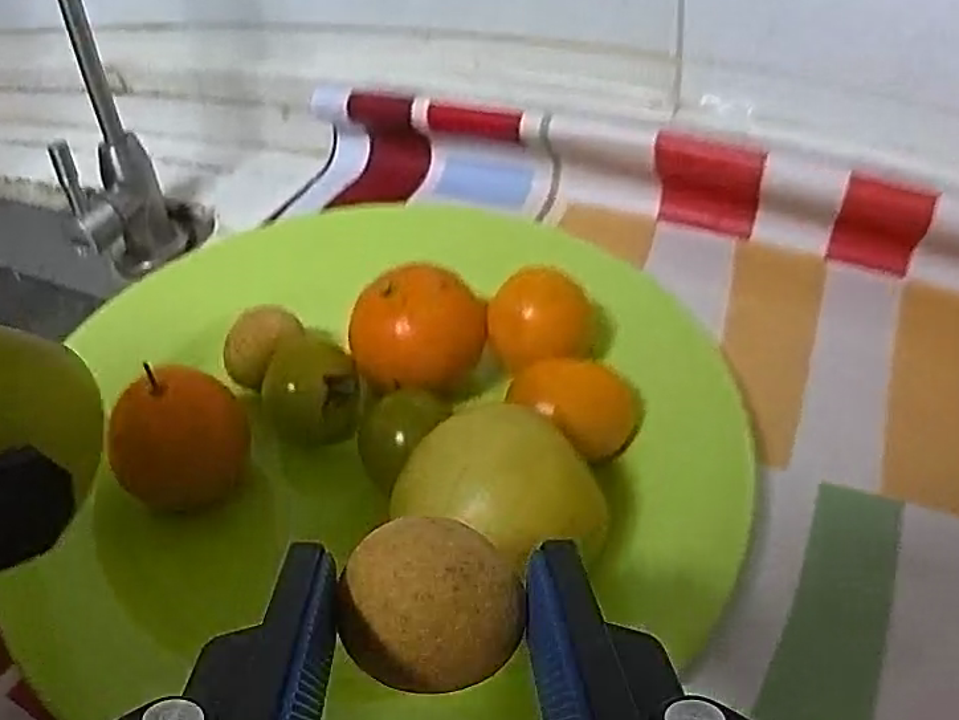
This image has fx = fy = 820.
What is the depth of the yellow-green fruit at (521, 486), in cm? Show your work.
Real span ≈ 4.6 cm
Edges: (417, 445), (610, 521)
Span in pixels = sqrt((610 - 417)^2 + (521 - 445)^2) = 207 px
Depth = focal length * real span / span in pixels = 820 * 4.6 / 207 = 18.2 cm
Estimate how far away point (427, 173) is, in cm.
35.4
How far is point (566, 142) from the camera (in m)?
0.307
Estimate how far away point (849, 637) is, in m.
0.177
